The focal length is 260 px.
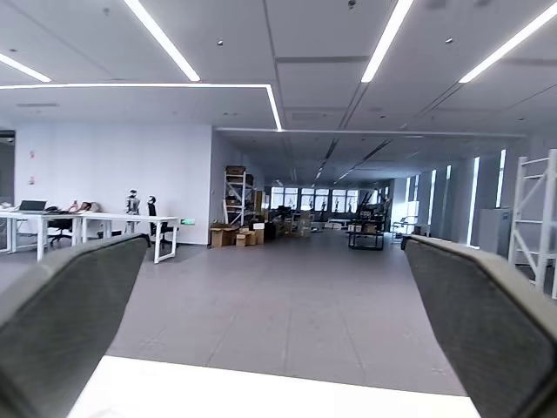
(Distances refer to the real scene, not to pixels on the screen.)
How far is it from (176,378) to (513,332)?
17.19 inches

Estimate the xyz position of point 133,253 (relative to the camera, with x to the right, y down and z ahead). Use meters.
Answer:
(-0.047, 0.010, 0.087)

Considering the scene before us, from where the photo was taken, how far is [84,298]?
6.3cm

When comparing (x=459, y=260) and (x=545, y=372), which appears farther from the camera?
(x=459, y=260)

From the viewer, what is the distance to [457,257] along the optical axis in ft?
0.225

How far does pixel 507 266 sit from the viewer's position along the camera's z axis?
0.061 m

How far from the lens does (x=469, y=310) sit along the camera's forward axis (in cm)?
6.4

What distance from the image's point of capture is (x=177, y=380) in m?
0.382

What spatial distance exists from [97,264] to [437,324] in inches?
3.79

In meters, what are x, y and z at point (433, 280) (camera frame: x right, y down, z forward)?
(0.047, 0.017, 0.079)

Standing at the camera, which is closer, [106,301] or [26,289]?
[26,289]

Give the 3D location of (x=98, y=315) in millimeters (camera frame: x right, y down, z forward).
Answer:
(-46, 24, 68)

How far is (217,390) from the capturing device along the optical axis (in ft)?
1.203

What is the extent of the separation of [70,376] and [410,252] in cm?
10.2

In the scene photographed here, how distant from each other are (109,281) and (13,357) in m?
0.030

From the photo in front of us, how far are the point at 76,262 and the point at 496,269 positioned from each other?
0.096 meters

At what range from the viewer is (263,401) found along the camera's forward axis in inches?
13.83

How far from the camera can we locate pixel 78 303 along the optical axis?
0.199 ft

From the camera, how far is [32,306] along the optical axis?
0.049 m
